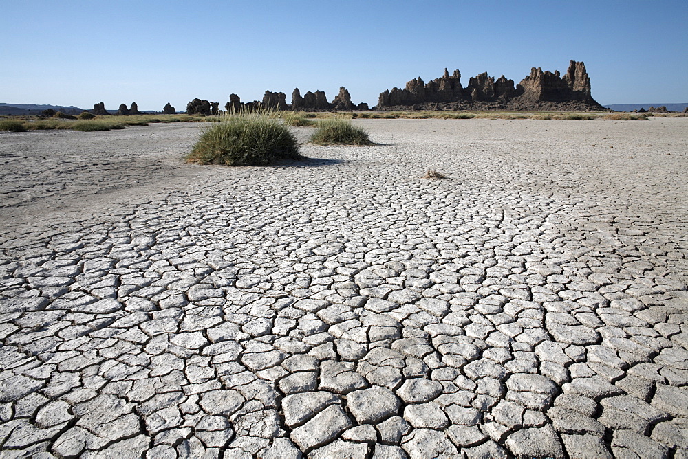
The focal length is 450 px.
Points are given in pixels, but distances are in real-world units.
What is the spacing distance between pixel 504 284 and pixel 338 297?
1.35 metres

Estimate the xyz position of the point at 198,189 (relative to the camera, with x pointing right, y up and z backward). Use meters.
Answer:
(-2.37, 0.64, -7.26)

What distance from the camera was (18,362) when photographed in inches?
97.6

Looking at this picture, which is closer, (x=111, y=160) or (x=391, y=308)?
(x=391, y=308)

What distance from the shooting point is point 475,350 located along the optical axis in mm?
2643

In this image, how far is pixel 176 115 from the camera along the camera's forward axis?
188 ft

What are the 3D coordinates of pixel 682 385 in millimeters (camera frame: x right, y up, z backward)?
(1755, -807, -2309)

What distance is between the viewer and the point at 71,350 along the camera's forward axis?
2611 mm

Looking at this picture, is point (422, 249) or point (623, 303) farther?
point (422, 249)

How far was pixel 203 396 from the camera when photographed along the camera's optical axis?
7.27 ft

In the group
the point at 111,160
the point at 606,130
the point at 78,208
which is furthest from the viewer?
the point at 606,130

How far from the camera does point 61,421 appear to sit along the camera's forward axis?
6.68ft

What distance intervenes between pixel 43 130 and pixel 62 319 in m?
25.3

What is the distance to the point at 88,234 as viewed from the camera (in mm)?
4719

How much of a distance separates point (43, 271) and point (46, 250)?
1.93ft

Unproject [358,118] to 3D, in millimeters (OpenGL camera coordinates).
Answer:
(1499, 11812, -47375)

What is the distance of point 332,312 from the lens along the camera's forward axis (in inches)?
122

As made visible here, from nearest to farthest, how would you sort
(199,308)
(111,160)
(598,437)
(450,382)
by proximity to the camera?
1. (598,437)
2. (450,382)
3. (199,308)
4. (111,160)

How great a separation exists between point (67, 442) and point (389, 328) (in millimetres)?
1796

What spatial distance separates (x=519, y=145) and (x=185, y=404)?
15.2m

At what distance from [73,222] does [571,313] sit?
16.9 feet

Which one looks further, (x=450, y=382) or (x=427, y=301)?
(x=427, y=301)

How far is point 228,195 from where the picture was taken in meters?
6.86
